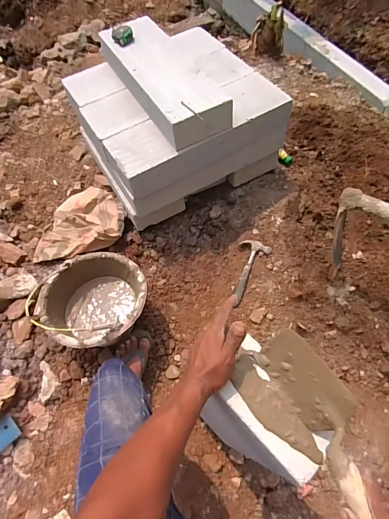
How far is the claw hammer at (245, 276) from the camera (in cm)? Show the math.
Edges: (271, 247), (234, 307)
Real size across the line of sight: about 25.1 cm
Size in pixels = sqrt((271 - 234)^2 + (307 - 247)^2) = 70 px
Focal length: about 350 px
Distance from the camera = focal length * real size / size in pixels = 350 * 25.1 / 70 = 125.5 cm
